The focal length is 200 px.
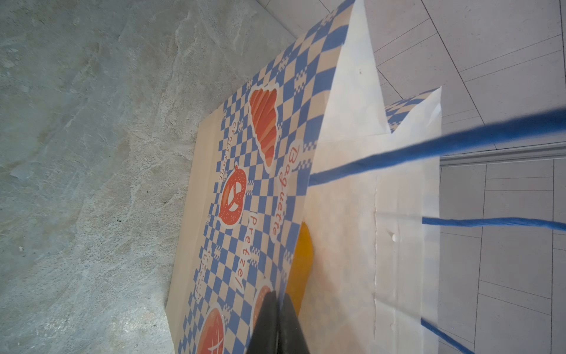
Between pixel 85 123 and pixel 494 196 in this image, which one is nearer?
pixel 85 123

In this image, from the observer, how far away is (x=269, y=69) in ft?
0.47

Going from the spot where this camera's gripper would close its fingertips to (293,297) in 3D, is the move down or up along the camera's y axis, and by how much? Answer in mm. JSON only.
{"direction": "down", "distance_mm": 38}

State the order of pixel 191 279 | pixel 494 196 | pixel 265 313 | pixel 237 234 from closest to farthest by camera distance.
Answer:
pixel 265 313 → pixel 237 234 → pixel 191 279 → pixel 494 196

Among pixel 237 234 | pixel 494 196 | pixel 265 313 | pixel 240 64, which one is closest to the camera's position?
pixel 265 313

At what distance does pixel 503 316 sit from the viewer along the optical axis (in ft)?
1.88

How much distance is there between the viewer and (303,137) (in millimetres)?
93

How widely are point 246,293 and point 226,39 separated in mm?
368

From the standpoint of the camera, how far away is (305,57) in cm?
10.7

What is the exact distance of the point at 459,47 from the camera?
401 mm

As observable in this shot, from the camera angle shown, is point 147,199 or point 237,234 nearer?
point 237,234

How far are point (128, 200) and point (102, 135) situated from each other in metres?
0.08

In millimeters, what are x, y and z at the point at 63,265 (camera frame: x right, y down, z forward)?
(-252, 92, 231)

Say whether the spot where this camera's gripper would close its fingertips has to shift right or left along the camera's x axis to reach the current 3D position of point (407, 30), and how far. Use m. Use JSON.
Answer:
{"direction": "right", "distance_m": 0.264}

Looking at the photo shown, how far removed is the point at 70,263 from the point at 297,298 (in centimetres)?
27.2

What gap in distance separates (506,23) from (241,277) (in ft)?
1.87

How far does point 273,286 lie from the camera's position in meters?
0.09

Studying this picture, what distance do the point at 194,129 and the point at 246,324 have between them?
27.5cm

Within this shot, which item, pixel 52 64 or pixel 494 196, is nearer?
pixel 52 64

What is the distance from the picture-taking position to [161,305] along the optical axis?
0.29 m

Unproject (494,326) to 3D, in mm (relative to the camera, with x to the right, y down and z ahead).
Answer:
(641, 398, 581)

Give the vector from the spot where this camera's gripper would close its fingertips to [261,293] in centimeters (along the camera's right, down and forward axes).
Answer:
(-0.9, 0.2, 0.5)

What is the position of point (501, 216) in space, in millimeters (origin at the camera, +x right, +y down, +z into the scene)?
(704, 102, 620)

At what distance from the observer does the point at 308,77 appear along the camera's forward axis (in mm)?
101

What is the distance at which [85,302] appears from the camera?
242 millimetres

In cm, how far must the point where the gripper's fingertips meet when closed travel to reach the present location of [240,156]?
10.1

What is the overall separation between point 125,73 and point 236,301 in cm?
30.5
